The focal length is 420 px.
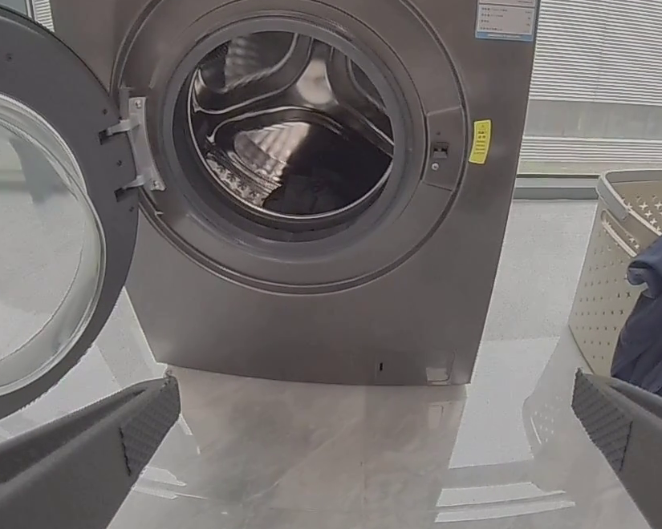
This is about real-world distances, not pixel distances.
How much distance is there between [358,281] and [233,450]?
14.08 inches

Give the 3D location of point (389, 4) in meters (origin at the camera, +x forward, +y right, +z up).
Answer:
(0.372, 0.058, 0.267)

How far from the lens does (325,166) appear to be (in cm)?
77.9

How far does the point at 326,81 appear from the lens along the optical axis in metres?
0.687

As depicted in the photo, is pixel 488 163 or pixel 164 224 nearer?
pixel 488 163

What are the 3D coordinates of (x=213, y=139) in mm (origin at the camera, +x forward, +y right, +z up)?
(774, -232, 237)

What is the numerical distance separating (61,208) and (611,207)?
2.558 feet

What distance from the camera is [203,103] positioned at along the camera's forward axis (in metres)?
0.736

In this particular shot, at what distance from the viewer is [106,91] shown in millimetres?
428

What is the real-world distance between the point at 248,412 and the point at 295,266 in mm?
307

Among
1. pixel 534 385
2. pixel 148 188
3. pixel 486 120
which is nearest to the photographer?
pixel 486 120

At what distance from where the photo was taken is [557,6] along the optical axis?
0.952m

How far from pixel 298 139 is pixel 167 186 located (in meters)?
0.300

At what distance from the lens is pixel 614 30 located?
3.174 ft

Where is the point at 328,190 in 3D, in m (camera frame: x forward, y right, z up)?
(0.741, -0.005, 0.132)

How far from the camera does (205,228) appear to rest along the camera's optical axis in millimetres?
585

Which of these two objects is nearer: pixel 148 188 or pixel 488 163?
pixel 488 163

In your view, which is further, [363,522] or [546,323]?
[546,323]

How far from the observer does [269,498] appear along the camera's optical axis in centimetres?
61.5

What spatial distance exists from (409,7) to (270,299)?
45.2 cm

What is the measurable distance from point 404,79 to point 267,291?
36.6cm

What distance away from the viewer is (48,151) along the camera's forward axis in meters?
0.359

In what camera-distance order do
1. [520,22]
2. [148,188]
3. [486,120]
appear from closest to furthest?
[520,22] → [486,120] → [148,188]
